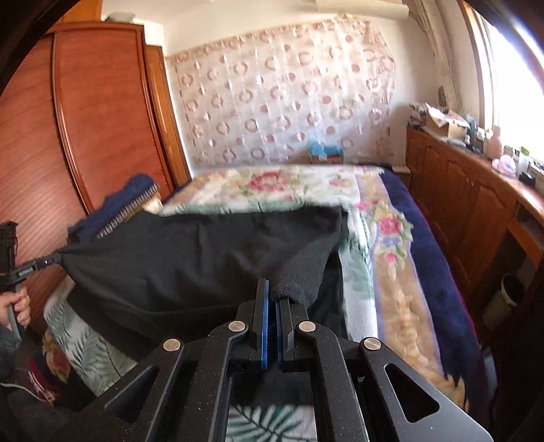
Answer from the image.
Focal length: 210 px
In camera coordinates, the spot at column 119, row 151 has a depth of 3 feet.
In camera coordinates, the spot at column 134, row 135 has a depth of 3 feet.
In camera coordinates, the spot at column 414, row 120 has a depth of 5 feet.
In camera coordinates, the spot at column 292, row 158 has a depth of 7 feet.
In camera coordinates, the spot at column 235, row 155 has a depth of 7 feet.
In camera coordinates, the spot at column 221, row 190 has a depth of 5 feet.
